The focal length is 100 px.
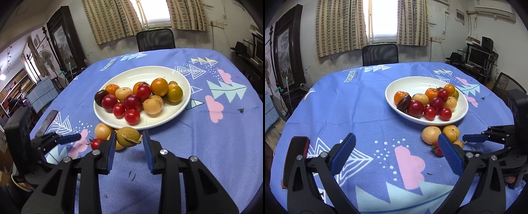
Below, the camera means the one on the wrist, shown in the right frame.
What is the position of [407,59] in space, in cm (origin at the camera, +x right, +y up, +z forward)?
(16.8, 67.7, 139.8)

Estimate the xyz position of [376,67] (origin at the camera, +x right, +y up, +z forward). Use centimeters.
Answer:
(-12.0, 22.2, 57.0)

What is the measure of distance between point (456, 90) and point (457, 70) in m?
0.39

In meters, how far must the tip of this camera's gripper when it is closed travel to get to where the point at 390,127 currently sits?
0.10

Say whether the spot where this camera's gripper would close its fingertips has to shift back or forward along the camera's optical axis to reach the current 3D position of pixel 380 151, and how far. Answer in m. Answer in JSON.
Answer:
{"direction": "forward", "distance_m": 0.047}

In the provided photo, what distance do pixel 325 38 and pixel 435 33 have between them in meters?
1.60

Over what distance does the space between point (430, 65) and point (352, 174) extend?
2.223 ft

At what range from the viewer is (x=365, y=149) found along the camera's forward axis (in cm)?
17.9

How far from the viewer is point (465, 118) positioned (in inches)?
9.51

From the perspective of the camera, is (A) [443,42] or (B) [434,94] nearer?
(B) [434,94]

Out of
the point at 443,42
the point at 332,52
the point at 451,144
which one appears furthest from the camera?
the point at 443,42

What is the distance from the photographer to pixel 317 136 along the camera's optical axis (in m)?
0.18

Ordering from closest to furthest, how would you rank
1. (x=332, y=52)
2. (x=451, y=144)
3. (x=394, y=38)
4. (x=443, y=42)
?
(x=451, y=144) → (x=332, y=52) → (x=394, y=38) → (x=443, y=42)

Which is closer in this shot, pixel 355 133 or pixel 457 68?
pixel 355 133

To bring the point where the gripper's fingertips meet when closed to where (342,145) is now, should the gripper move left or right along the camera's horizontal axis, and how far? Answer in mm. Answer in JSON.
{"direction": "left", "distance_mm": 49}

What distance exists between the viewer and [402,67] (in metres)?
0.57

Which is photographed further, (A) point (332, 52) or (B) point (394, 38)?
(B) point (394, 38)

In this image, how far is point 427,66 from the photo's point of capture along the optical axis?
60.1 centimetres

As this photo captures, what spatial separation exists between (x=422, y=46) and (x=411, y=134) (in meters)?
1.49

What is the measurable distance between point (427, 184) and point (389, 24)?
1.52 metres

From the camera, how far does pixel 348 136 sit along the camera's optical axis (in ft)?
0.32

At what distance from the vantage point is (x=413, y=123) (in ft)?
0.78

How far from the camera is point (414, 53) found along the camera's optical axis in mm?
1361

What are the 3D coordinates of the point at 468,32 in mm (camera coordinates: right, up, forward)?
(1413, 1415, 1193)

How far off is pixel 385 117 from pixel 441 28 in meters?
1.73

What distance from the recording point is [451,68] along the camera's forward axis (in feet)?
1.90

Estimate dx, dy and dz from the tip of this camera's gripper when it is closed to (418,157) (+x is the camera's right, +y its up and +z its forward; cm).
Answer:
(4.1, -6.4, 3.7)
